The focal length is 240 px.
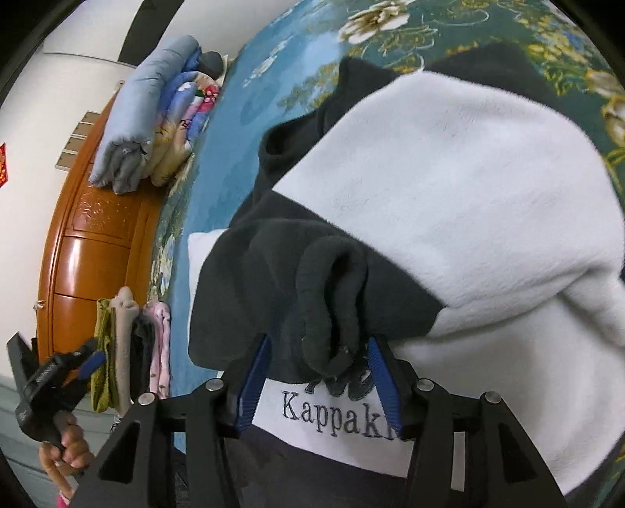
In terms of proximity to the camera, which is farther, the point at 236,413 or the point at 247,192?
the point at 247,192

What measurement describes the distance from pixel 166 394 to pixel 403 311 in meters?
0.652

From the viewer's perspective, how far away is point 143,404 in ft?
0.182

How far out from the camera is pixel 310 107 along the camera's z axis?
0.915ft

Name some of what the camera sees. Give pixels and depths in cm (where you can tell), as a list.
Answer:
- black-and-white sweatshirt (449, 188)
- rolled black cuff (332, 305): 11.6 cm

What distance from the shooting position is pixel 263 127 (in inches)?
14.63

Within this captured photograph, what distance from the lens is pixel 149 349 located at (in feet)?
1.607

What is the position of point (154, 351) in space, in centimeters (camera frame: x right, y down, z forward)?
(-42.5, 20.0, 50.3)

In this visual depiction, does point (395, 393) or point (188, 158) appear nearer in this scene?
point (395, 393)

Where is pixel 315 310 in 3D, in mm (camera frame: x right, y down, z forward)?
(-1, 17, 113)

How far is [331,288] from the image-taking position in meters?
0.116

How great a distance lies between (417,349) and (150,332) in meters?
0.644

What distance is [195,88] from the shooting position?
2.471 feet

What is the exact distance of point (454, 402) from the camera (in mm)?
63

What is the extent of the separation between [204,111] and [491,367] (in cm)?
121.0

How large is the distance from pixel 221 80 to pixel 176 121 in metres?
0.418

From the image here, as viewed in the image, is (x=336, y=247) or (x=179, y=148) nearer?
(x=336, y=247)

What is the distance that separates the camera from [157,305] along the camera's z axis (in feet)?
1.857
